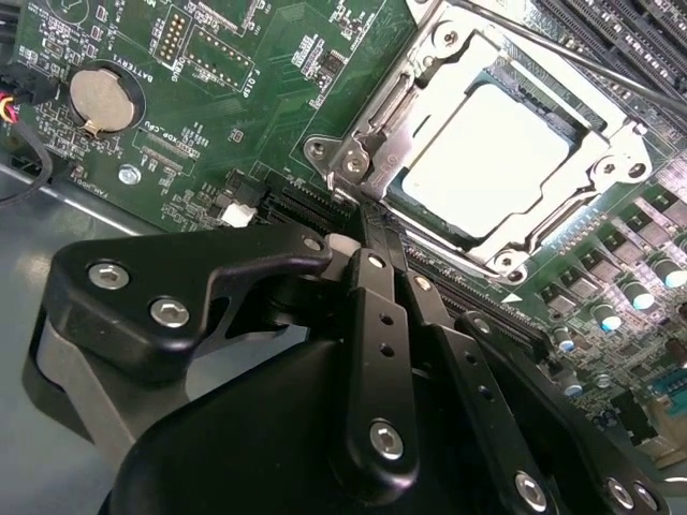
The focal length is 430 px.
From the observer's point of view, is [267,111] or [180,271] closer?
[180,271]

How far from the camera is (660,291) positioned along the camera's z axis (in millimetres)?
173

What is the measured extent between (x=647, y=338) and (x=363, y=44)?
0.578 ft

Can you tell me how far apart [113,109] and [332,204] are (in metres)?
0.078

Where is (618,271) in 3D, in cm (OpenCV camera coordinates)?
(10.6, 0.6, 16.1)

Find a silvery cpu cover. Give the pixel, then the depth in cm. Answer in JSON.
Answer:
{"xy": [429, 101], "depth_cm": 12.8}

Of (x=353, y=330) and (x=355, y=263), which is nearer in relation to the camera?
(x=353, y=330)

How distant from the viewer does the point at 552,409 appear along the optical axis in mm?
91

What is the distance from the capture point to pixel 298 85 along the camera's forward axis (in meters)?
0.134

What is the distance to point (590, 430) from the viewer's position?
8.7cm

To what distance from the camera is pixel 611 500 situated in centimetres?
7.2

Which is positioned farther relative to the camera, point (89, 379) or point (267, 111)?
point (267, 111)

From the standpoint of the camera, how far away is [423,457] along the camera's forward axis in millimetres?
71

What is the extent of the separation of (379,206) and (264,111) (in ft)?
0.165

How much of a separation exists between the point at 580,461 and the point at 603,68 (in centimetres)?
11.0

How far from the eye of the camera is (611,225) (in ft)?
0.514

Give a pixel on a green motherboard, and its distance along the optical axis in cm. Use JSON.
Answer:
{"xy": [246, 107], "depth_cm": 13.9}

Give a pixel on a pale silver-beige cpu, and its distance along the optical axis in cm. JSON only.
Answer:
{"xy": [498, 160], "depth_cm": 13.6}

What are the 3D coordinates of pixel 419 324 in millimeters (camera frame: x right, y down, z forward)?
(19, 17, 105)

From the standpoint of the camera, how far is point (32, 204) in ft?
0.474
